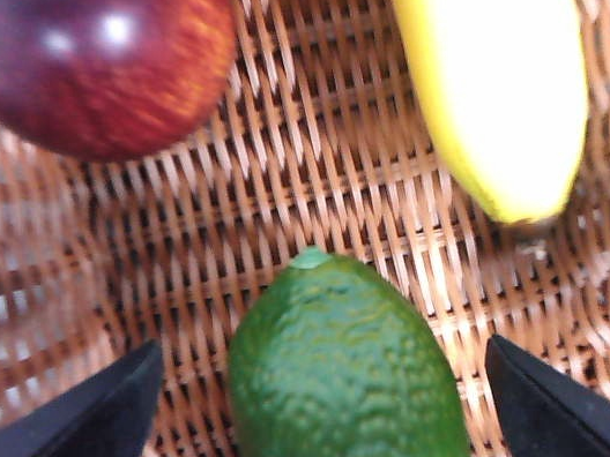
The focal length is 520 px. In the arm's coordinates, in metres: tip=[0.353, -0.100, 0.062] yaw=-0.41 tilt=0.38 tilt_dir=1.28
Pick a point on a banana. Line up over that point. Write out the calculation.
Banana: pixel (497, 77)
Spot straight below the gripper: (330, 352)
Offset right in the image ≈ 0.038 m
Offset up in the image ≈ 0.062 m
Image right, in the arm's axes = (cos(yaw), sin(yaw)) = (cos(-0.41), sin(-0.41)) = (0.917, -0.399)
Image up, in the arm's axes = (-sin(yaw), cos(yaw)) = (0.399, 0.917)
Move = offset right * image right + offset up * image up = 0.038 * (0.917, -0.399) + 0.062 * (0.399, 0.917) = (0.060, 0.042) m
New position = tip + move = (0.353, -0.100) + (0.060, 0.042) = (0.413, -0.058) m
Length of the move = sqrt(0.060^2 + 0.042^2) = 0.073 m
Lined up before the move (within 0.02 m)? 0.073 >= 0.02, so no
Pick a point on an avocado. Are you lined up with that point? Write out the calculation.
Avocado: pixel (347, 392)
Spot straight below the gripper: (330, 352)
Offset right in the image ≈ 0.004 m
Offset up in the image ≈ -0.002 m
Image right, in the arm's axes = (cos(yaw), sin(yaw)) = (cos(-0.41), sin(-0.41)) = (0.917, -0.399)
Image up, in the arm's axes = (-sin(yaw), cos(yaw)) = (0.399, 0.917)
Move = offset right * image right + offset up * image up = 0.004 * (0.917, -0.399) + (-0.002) * (0.399, 0.917) = (0.003, -0.003) m
New position = tip + move = (0.353, -0.100) + (0.003, -0.003) = (0.356, -0.103) m
Length of the move = sqrt(0.003^2 + (-0.003)^2) = 0.004 m
Lined up (within 0.02 m)? 0.004 < 0.02, so yes
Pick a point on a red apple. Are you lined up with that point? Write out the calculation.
Red apple: pixel (88, 46)
Spot straight below the gripper: (330, 352)
Offset right in the image ≈ -0.044 m
Offset up in the image ≈ 0.065 m
Image right, in the arm's axes = (cos(yaw), sin(yaw)) = (cos(-0.41), sin(-0.41)) = (0.917, -0.399)
Image up, in the arm's axes = (-sin(yaw), cos(yaw)) = (0.399, 0.917)
Move = offset right * image right + offset up * image up = -0.044 * (0.917, -0.399) + 0.065 * (0.399, 0.917) = (-0.014, 0.077) m
New position = tip + move = (0.353, -0.100) + (-0.014, 0.077) = (0.339, -0.023) m
Length of the move = sqrt((-0.014)^2 + 0.077^2) = 0.078 m
Lined up (within 0.02 m)? 0.078 >= 0.02, so no
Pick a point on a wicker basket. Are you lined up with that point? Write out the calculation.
Wicker basket: pixel (329, 180)
Spot straight below the gripper: (330, 352)
Offset right in the image ≈ -0.001 m
Offset up in the image ≈ 0.045 m
Image right, in the arm's axes = (cos(yaw), sin(yaw)) = (cos(-0.41), sin(-0.41)) = (0.917, -0.399)
Image up, in the arm's axes = (-sin(yaw), cos(yaw)) = (0.399, 0.917)
Move = offset right * image right + offset up * image up = -0.001 * (0.917, -0.399) + 0.045 * (0.399, 0.917) = (0.017, 0.042) m
New position = tip + move = (0.353, -0.100) + (0.017, 0.042) = (0.370, -0.058) m
Length of the move = sqrt(0.017^2 + 0.042^2) = 0.045 m
Lined up (within 0.02 m)? 0.045 >= 0.02, so no
